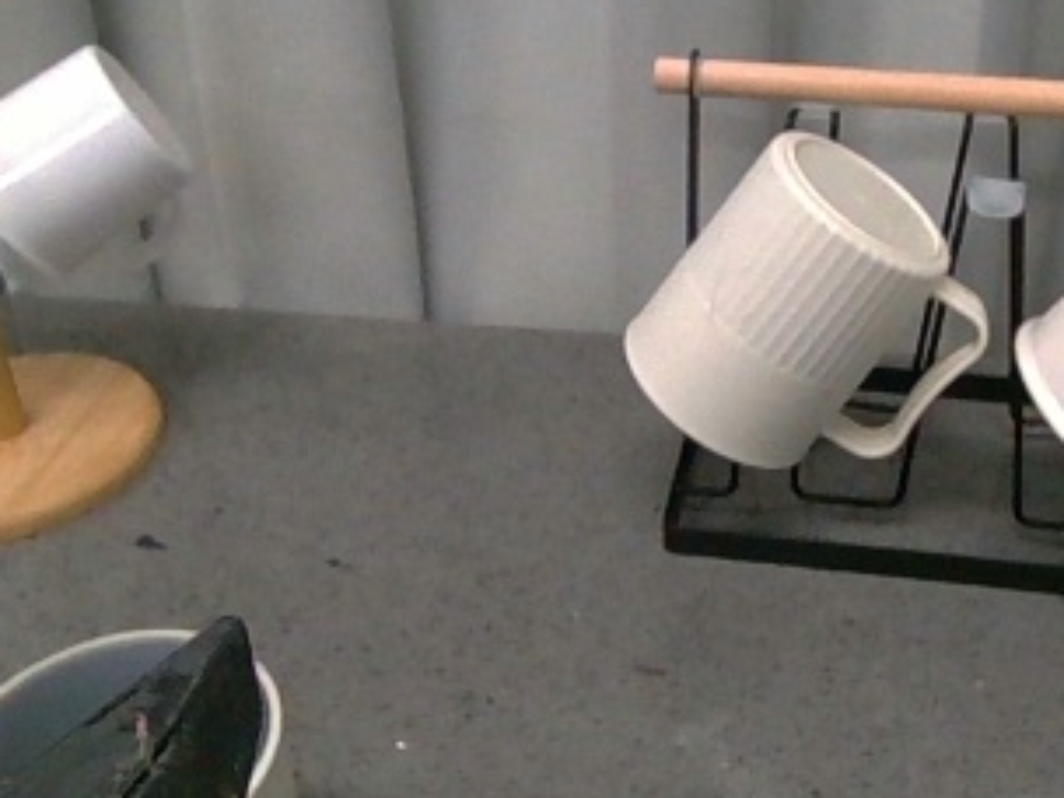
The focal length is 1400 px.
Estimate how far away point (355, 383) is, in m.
0.65
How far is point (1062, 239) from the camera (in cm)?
59.9
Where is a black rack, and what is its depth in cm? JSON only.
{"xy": [985, 498], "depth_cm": 56.6}
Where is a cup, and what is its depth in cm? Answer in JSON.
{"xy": [820, 257], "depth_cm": 45.5}
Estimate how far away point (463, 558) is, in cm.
53.9
